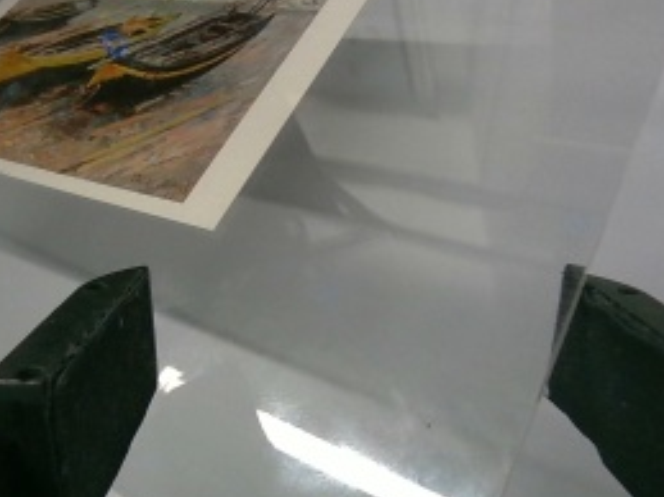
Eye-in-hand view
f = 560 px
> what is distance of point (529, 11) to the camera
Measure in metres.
0.208 m.
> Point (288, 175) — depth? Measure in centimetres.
Its depth is about 20.5 cm.
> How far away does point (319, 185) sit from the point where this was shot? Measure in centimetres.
Depth: 19.8 cm.
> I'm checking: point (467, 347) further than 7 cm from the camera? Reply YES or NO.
YES
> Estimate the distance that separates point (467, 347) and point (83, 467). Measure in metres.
Close to 0.108 m.
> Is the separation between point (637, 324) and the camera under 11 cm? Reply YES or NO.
YES
